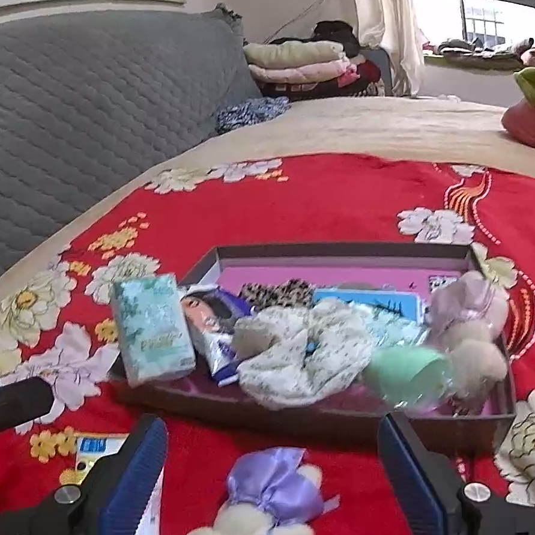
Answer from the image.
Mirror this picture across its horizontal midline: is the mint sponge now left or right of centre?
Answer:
right
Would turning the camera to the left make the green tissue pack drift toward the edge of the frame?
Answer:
no
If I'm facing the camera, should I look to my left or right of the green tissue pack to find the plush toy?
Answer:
left
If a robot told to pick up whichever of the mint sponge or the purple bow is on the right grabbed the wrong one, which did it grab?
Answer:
the purple bow
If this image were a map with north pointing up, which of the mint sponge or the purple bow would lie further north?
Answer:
the mint sponge
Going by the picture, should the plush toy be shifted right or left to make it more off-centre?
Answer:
right
